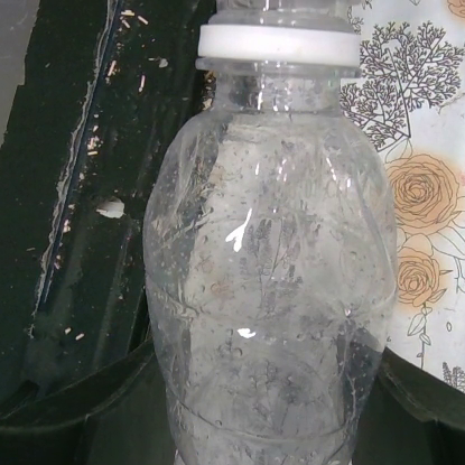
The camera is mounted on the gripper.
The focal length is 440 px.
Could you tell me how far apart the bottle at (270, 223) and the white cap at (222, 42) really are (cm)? around 3.3 centimeters
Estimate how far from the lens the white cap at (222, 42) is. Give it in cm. around 7.6 centimeters
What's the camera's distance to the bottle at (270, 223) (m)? around 0.077 meters
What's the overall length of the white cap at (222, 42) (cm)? around 2.9 centimeters
